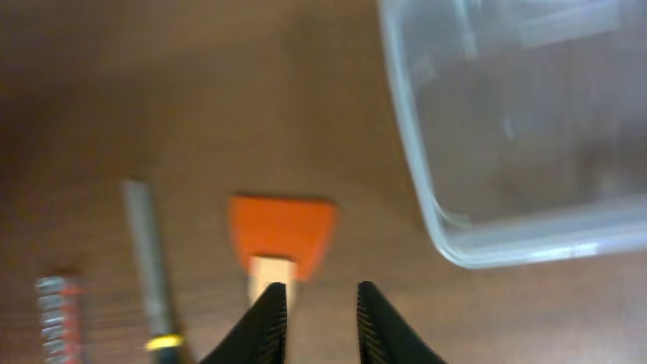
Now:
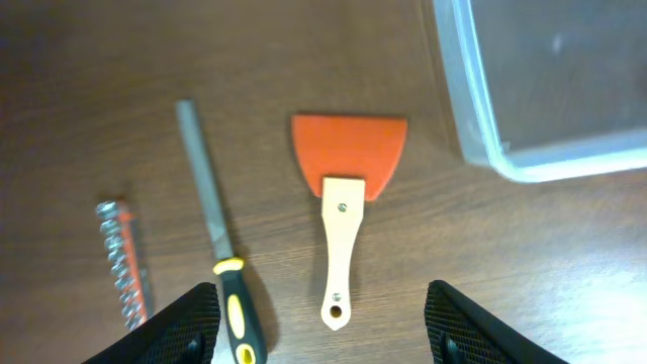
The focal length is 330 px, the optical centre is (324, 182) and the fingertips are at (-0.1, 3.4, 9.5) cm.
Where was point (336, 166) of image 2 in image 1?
[266, 246]
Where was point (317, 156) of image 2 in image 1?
[250, 236]
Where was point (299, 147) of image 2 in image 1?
[234, 227]
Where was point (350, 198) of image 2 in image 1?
[277, 277]
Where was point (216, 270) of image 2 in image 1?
[150, 347]
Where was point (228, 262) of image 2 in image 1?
[162, 338]
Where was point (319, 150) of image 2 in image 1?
[252, 230]
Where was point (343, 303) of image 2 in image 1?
out of view
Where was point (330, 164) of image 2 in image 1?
[261, 244]
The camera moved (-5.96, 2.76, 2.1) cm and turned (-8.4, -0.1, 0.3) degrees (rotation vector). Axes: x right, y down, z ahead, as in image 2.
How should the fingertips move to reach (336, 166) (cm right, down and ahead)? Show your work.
Match in image 1: (266, 246)
Lens distortion: small
Corrected for the turn = (266, 246) rotated by (8.4, 0.1, -0.3) degrees = (268, 197)
Parallax in x = 268 − 336 = -68 px
Pixels from centre = 268 − 324 = -56 px
Depth = (focal length × move right − pixels from centre × move ahead) ÷ parallax = (330 × (-5.96) − (-56) × 2.1) ÷ (-68) = (-1966.8 − (-117.6)) ÷ (-68) = -1849.2 ÷ (-68) = 27.2 cm
Right of the camera = (x − centre x) × depth ÷ focal length = (336 − 324) × 27.2 ÷ 330 = 1.0 cm
Down from the camera = (y − centre y) × depth ÷ focal length = (166 − 182) × 27.2 ÷ 330 = -1.3 cm
Offset = (right, down, depth) − fingertips = (1.0, -1.3, 27.2) − (-0.1, 3.4, 9.5) = (1.1, -4.7, 17.7) cm
Between the fingers? no
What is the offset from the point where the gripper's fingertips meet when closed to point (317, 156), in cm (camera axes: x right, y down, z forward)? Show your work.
Match in image 1: (250, 236)
Lens distortion: small
Corrected for the turn = (250, 236) rotated by (8.4, 0.1, -0.3) degrees = (252, 188)
Parallax in x = 252 − 317 = -65 px
Pixels from centre = 252 − 324 = -72 px
Depth = (focal length × move right − pixels from centre × move ahead) ÷ parallax = (330 × (-5.96) − (-72) × 2.1) ÷ (-65) = (-1966.8 − (-151.2)) ÷ (-65) = -1815.6 ÷ (-65) = 27.9 cm
Right of the camera = (x − centre x) × depth ÷ focal length = (317 − 324) × 27.9 ÷ 330 = -0.6 cm
Down from the camera = (y − centre y) × depth ÷ focal length = (156 − 182) × 27.9 ÷ 330 = -2.2 cm
Offset = (right, down, depth) − fingertips = (-0.6, -2.2, 27.9) − (-0.1, 3.4, 9.5) = (-0.5, -5.6, 18.4) cm
Between the fingers? no
